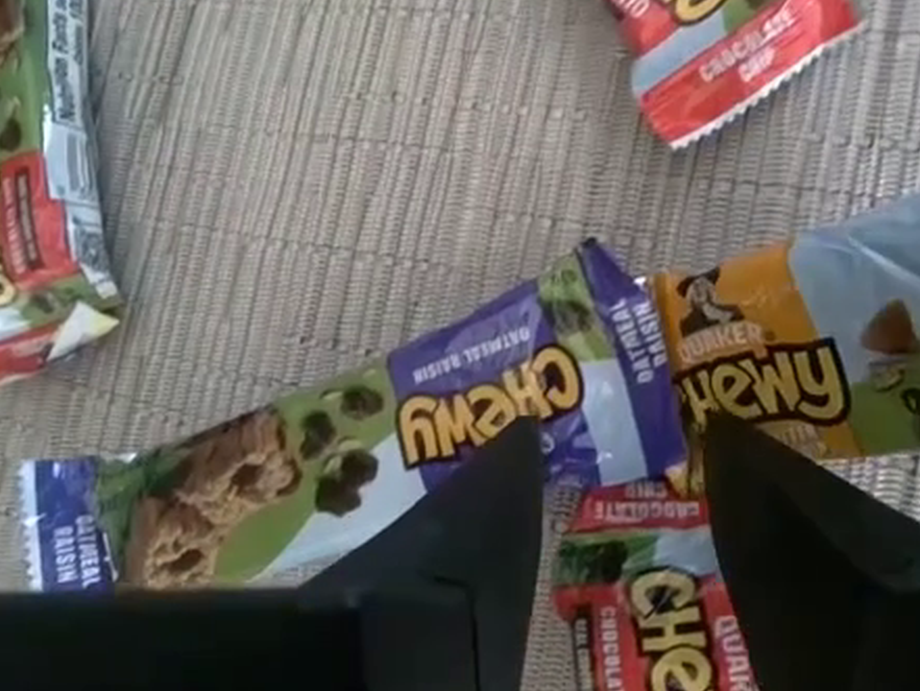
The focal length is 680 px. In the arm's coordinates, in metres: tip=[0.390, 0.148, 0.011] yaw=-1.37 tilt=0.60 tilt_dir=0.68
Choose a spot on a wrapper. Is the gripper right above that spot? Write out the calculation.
Wrapper: pixel (40, 301)
Spot straight below the gripper: (649, 443)
Error right in the picture ≈ -0.140 m
Error up in the picture ≈ 0.031 m
Picture right, in the arm's axes = (cos(yaw), sin(yaw)) = (cos(-1.37), sin(-1.37)) = (0.199, -0.980)
Picture up, in the arm's axes = (-sin(yaw), cos(yaw)) = (0.980, 0.199)
Move = error right × picture right + error up × picture up = -0.140 × (0.199, -0.980) + 0.031 × (0.980, 0.199) = (0.003, 0.143) m
Target = tip + move = (0.390, 0.148) + (0.003, 0.143) = (0.393, 0.291) m
Distance to move = √(0.003² + 0.143²) = 0.143 m
Lined up (within 0.02 m)? 0.143 ≥ 0.02, so no
